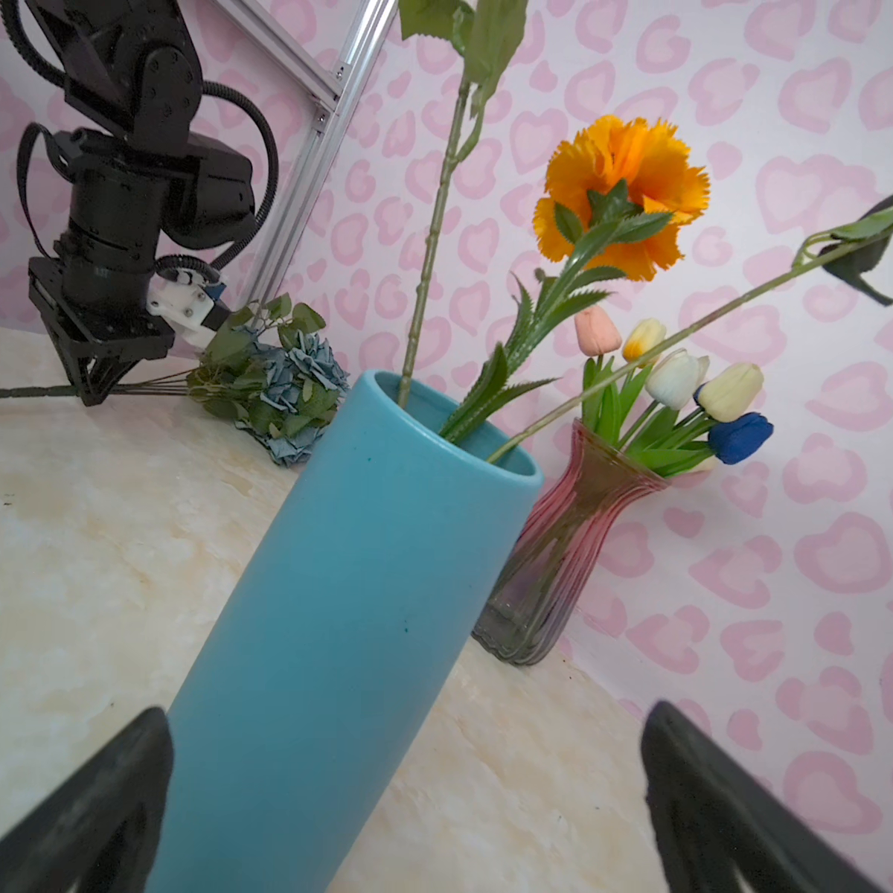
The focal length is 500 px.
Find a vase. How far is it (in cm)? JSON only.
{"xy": [341, 630], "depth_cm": 15.4}
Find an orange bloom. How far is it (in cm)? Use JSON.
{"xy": [639, 153], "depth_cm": 23.2}
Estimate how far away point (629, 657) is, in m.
0.560
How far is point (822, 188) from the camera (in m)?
0.484
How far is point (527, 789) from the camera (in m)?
0.359
